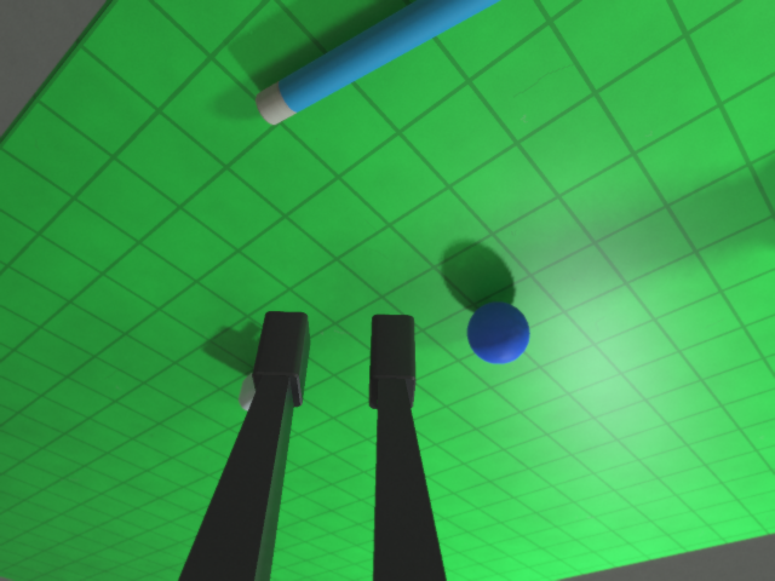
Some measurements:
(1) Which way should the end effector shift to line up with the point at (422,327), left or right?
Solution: Right.
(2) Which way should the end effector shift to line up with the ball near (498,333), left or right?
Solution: Right.
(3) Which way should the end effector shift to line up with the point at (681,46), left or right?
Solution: Right.
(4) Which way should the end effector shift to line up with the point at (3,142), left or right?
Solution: Left.
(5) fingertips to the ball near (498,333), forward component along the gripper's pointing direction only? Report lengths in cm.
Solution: 13.1 centimetres.
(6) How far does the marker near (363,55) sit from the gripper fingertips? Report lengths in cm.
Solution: 14.9 centimetres.
